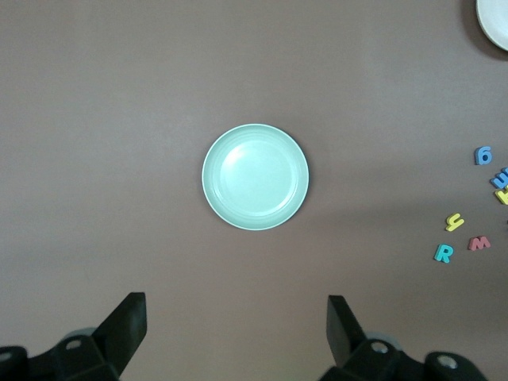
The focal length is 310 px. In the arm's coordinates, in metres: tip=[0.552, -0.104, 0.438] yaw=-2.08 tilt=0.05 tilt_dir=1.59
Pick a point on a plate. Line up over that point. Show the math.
Plate: pixel (255, 178)
Spot straight below the gripper: (261, 199)
Offset right in the picture ≈ -0.011 m
Offset up in the picture ≈ 0.041 m
Picture right, in the arm's axes = (cos(yaw), sin(yaw)) = (cos(-2.08), sin(-2.08)) = (-0.487, -0.873)
Picture up, in the arm's axes = (-sin(yaw), cos(yaw)) = (0.873, -0.487)
Move = offset right × picture right + offset up × picture up = -0.011 × (-0.487, -0.873) + 0.041 × (0.873, -0.487) = (0.041, -0.010) m
New position = tip + move = (0.552, -0.104) + (0.041, -0.010) = (0.593, -0.114) m
Distance to move = √(0.041² + (-0.010)²) = 0.042 m
Lined up before the move (within 0.02 m)? 0.042 ≥ 0.02, so no
